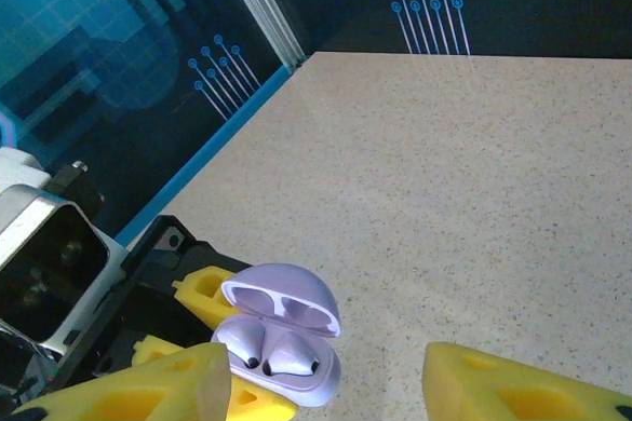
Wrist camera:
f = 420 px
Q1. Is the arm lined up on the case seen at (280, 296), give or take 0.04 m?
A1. yes

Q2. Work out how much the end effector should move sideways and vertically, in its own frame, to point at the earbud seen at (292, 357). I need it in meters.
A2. left by 0.010 m; down by 0.032 m

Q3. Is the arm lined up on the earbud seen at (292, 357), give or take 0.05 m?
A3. yes

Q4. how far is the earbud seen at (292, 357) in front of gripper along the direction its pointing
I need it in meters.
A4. 0.033 m

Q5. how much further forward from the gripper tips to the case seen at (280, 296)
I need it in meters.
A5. 0.047 m

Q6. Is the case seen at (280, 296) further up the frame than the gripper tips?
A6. yes

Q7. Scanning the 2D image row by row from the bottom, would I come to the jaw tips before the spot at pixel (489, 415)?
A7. no

